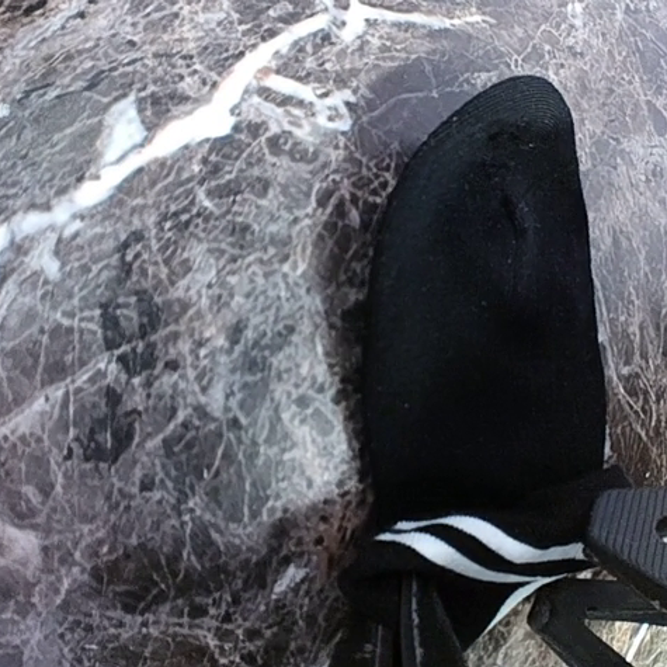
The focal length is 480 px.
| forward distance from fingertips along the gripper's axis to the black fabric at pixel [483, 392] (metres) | 0.030 |
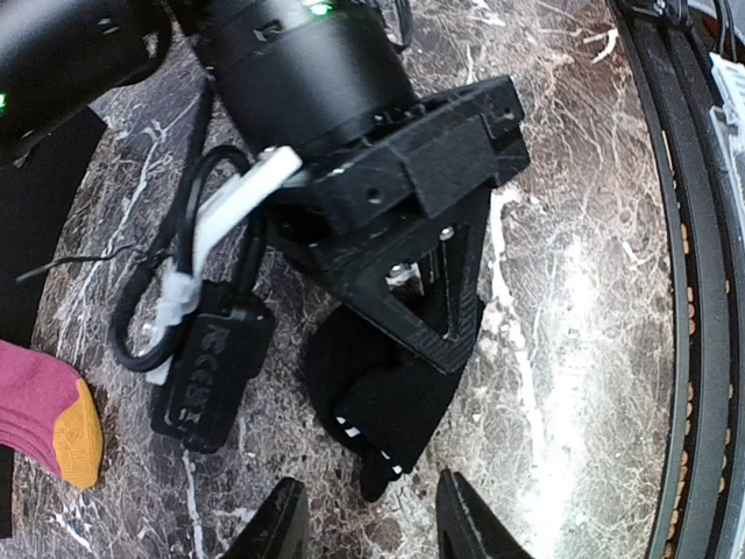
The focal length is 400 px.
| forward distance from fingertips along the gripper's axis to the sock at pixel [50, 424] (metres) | 0.071 |
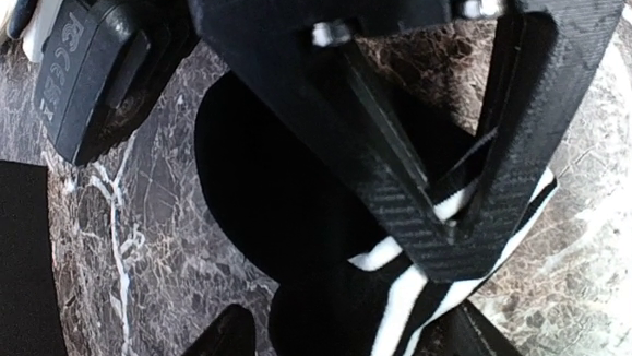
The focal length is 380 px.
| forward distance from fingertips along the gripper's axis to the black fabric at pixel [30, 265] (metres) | 0.045 |
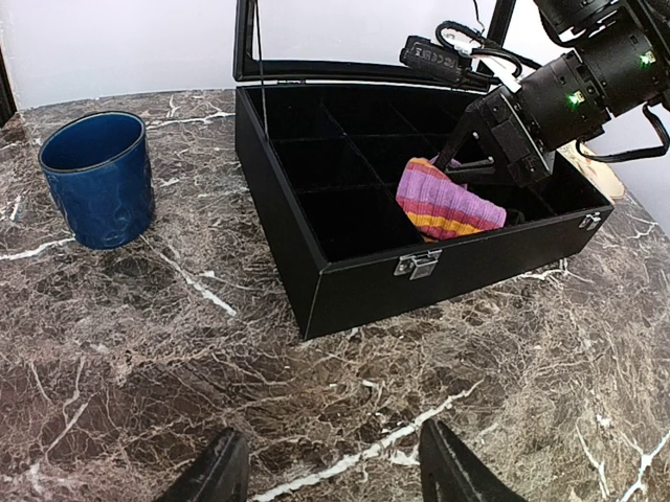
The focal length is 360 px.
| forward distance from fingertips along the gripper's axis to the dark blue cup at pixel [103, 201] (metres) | 0.156 |
